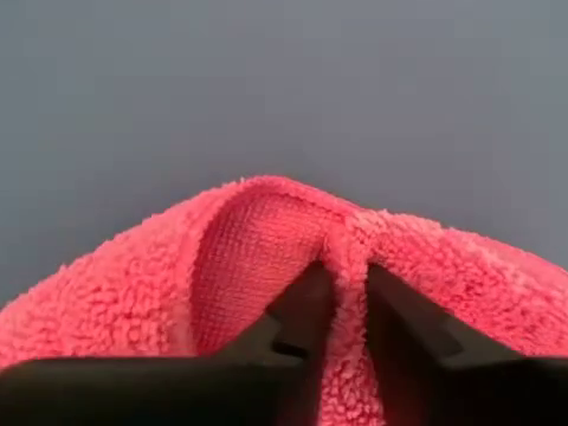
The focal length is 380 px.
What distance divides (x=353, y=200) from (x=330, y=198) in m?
0.017

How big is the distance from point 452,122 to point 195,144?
0.293 feet

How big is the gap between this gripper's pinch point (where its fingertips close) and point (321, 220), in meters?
0.018

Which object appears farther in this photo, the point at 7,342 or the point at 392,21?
the point at 392,21

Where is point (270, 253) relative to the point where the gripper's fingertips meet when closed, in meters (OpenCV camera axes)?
(-0.020, -0.007, 0.003)

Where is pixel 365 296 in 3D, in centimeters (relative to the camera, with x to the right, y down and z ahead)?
(2.0, 2.0, 9.3)

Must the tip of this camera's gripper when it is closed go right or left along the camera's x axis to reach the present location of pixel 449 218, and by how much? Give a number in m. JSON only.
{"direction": "right", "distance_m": 0.043}

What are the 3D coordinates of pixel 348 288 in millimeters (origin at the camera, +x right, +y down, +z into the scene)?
(17, 19, 98)

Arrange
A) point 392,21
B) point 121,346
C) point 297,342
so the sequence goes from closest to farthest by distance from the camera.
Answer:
point 297,342, point 121,346, point 392,21

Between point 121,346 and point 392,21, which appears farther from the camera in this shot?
point 392,21

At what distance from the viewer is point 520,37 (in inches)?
5.38

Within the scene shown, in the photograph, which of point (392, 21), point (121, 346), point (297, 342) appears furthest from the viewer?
point (392, 21)

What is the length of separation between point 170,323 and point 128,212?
46mm

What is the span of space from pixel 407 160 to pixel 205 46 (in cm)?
7.7

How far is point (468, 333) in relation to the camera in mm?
64

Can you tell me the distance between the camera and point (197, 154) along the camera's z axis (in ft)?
0.413

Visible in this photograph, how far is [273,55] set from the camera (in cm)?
12.7

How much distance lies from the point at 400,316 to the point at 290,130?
0.250ft

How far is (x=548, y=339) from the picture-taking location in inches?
4.10

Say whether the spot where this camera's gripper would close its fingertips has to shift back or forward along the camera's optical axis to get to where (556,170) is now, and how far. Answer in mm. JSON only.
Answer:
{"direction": "forward", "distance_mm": 30}

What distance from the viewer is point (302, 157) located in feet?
0.422

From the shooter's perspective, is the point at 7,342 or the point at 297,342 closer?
the point at 297,342

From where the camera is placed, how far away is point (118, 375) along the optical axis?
35 millimetres

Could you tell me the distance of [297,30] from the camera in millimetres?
128

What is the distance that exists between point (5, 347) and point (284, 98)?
103 millimetres

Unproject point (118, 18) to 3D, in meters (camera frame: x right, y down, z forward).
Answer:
(-0.052, -0.061, 0.122)

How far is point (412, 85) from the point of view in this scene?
13.2 centimetres
